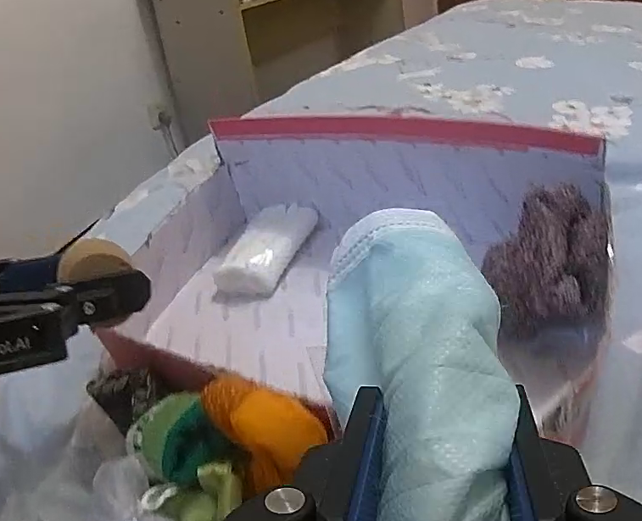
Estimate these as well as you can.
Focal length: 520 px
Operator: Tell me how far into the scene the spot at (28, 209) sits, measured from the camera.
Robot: The spot at (28, 209) sits about 135 cm away.
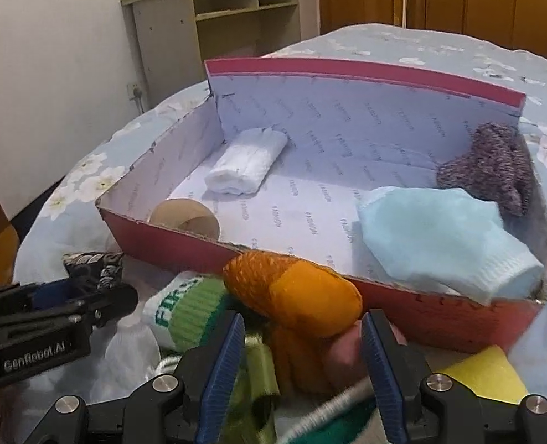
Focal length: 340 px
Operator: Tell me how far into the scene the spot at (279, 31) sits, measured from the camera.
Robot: The spot at (279, 31) sits about 206 cm away.
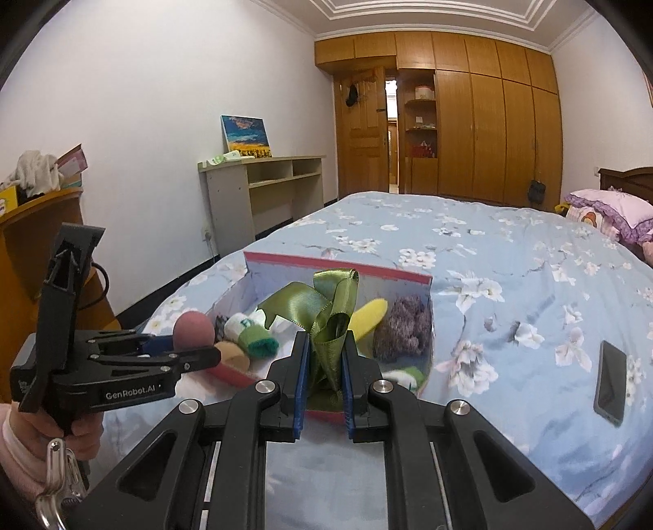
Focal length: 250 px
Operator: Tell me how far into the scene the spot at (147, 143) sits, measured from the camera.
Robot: The spot at (147, 143) sits about 102 cm away.
